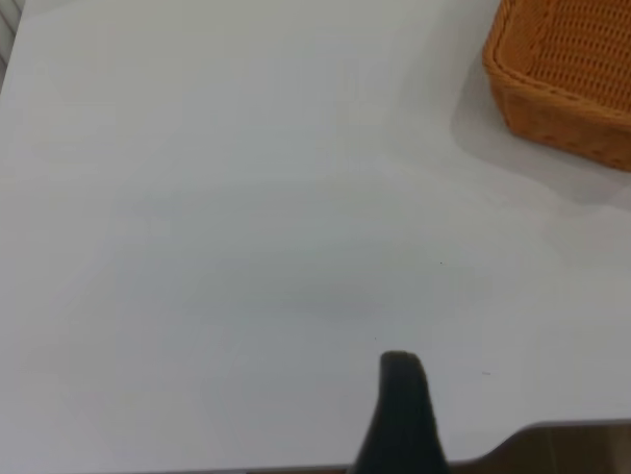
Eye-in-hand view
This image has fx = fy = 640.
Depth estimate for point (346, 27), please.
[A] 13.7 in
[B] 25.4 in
[B] 25.4 in
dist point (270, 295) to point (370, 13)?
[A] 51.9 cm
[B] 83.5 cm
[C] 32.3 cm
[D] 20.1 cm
[C] 32.3 cm
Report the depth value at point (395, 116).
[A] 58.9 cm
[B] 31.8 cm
[A] 58.9 cm
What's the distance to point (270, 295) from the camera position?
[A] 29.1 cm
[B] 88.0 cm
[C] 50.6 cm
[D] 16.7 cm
[C] 50.6 cm
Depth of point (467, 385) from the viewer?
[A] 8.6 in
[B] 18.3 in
[B] 18.3 in
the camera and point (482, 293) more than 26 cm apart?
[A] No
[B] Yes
[B] Yes
